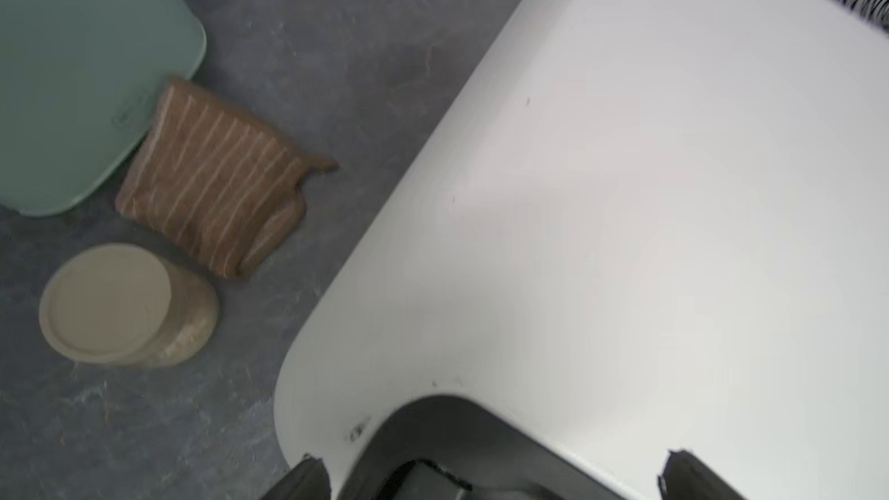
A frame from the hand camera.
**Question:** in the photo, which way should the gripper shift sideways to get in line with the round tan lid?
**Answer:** left

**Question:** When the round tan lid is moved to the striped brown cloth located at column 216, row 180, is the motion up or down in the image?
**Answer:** up

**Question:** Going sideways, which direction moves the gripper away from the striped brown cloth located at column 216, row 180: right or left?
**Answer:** right

